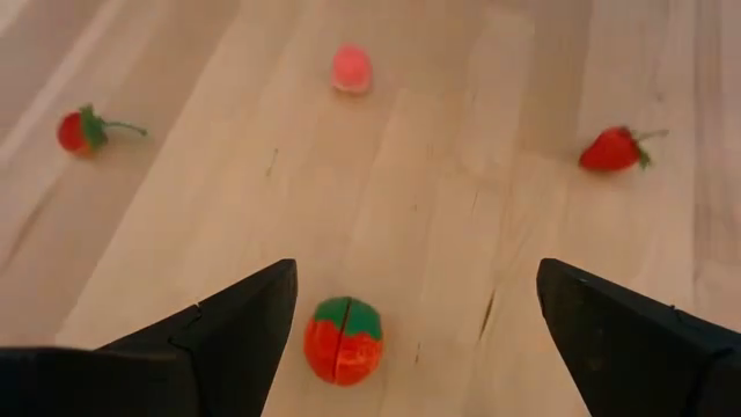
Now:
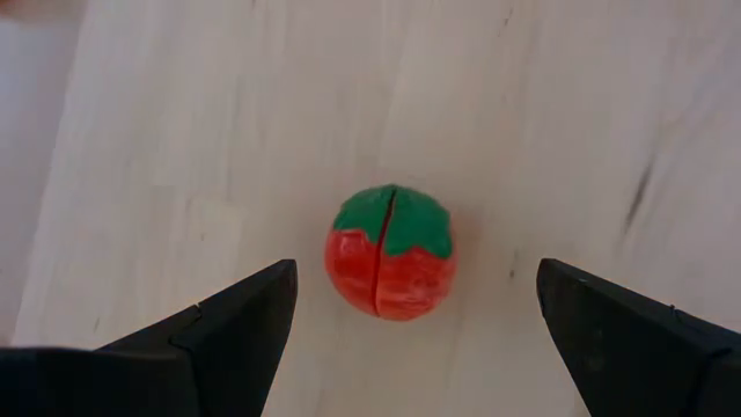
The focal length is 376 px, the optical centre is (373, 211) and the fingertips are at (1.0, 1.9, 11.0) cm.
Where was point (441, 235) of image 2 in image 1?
[376, 327]
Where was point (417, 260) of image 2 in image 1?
[362, 339]
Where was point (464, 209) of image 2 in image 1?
[388, 317]
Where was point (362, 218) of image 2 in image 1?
[331, 312]
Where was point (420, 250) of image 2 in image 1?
[364, 333]
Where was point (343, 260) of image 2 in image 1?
[317, 339]
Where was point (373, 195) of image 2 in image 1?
[340, 302]
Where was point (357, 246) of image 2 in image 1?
[327, 329]
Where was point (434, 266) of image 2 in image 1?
[371, 344]
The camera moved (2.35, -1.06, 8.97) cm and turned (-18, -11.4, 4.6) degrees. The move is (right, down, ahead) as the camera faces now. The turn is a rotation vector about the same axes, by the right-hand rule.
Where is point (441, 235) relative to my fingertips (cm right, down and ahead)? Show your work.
In image 1: (376, 327)
Lens distortion: small
Without the rotation = (376, 327) rotated by (18, 11.4, -4.6) degrees = (455, 203)
Disparity in y = 203 − 235 = -32 px
Pixels from centre = 203 − 211 = -8 px
Depth = (focal length × move down − pixels from centre × move ahead) ÷ disparity = (376 × (-1.06) − (-8) × 8.97) ÷ (-32) = (-398.56 − (-71.76)) ÷ (-32) = -326.8 ÷ (-32) = 10.2 cm
Right of the camera = (x − centre x) × depth ÷ focal length = (441 − 373) × 10.2 ÷ 376 = 1.8 cm
Down from the camera = (y − centre y) × depth ÷ focal length = (235 − 211) × 10.2 ÷ 376 = 0.7 cm
From the fingertips = (right, down, depth) − fingertips = (1.8, 0.7, 10.2) − (1.0, 1.9, 11.0) = (0.8, -1.2, -0.8) cm
Between the fingers? maybe
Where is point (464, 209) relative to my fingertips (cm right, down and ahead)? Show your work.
In image 1: (388, 317)
Lens distortion: small
Without the rotation = (388, 317) rotated by (18, 11.4, -4.6) degrees = (467, 193)
Disparity in y = 193 − 209 = -16 px
Pixels from centre = 193 − 211 = -18 px
Depth = (focal length × move down − pixels from centre × move ahead) ÷ disparity = (376 × (-1.06) − (-18) × 8.97) ÷ (-16) = (-398.56 − (-161.46)) ÷ (-16) = -237.1 ÷ (-16) = 14.8 cm
Right of the camera = (x − centre x) × depth ÷ focal length = (464 − 373) × 14.8 ÷ 376 = 3.6 cm
Down from the camera = (y − centre y) × depth ÷ focal length = (209 − 211) × 14.8 ÷ 376 = -0.1 cm
From the fingertips = (right, down, depth) − fingertips = (3.6, -0.1, 14.8) − (1.0, 1.9, 11.0) = (2.6, -2.0, 3.8) cm
Between the fingers? no
